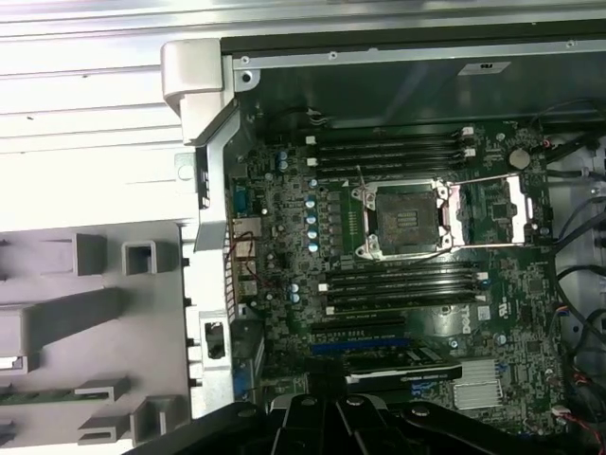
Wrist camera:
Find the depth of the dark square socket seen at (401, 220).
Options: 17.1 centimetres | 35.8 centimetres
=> 35.8 centimetres
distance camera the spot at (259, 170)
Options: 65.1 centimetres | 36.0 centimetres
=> 36.0 centimetres
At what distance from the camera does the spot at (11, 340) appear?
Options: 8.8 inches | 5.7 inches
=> 8.8 inches
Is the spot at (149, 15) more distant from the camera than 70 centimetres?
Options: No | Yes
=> No
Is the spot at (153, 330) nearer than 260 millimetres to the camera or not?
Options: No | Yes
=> No
